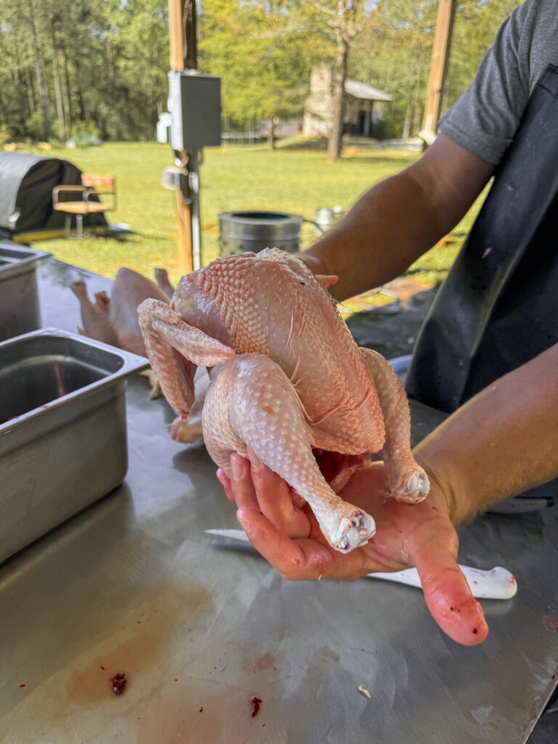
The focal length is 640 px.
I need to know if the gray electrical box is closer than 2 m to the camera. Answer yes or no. No
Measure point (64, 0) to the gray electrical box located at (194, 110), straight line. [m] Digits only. 1.85
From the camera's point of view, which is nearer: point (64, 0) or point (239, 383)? point (239, 383)
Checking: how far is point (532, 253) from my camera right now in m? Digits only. 1.50
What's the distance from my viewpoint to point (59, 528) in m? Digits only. 1.34
